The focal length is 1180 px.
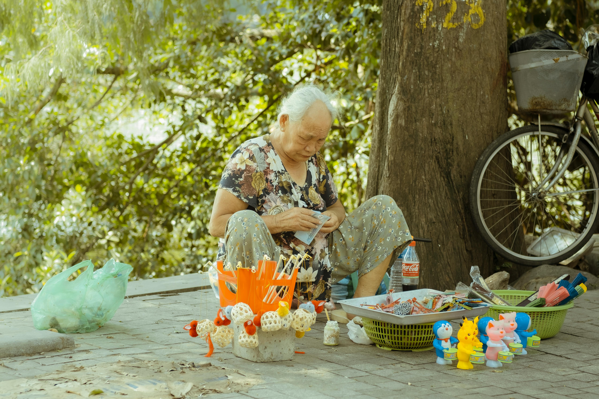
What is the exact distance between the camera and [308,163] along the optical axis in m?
6.27

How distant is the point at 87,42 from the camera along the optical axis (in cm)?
1015

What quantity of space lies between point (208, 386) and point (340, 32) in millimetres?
7841

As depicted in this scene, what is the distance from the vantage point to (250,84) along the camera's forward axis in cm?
1277

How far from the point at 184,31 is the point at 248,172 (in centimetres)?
736

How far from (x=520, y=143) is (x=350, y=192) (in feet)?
15.3

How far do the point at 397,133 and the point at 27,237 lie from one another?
6203 millimetres

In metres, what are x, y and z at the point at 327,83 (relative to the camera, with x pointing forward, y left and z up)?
(12.77, -0.30, 1.27)

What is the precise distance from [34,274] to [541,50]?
629 centimetres

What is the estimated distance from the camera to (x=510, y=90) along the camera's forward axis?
11.0 metres

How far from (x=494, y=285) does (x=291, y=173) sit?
1848mm

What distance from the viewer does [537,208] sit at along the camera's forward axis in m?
8.52

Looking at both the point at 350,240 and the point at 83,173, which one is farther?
the point at 83,173

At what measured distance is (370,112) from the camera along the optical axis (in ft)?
40.3

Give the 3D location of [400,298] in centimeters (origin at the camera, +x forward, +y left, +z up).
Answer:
(537, -46, -45)

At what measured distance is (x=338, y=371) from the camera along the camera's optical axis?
4.38 metres

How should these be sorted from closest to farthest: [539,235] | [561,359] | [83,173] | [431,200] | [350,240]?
1. [561,359]
2. [350,240]
3. [431,200]
4. [539,235]
5. [83,173]

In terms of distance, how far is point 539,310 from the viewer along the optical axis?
5.18m

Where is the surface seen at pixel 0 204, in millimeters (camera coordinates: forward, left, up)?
(12437, 3158, -56)

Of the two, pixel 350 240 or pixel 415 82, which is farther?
pixel 415 82

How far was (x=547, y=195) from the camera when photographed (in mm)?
7691

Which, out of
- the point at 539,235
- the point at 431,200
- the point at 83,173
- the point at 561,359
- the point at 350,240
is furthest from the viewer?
the point at 83,173

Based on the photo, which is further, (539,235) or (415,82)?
(539,235)
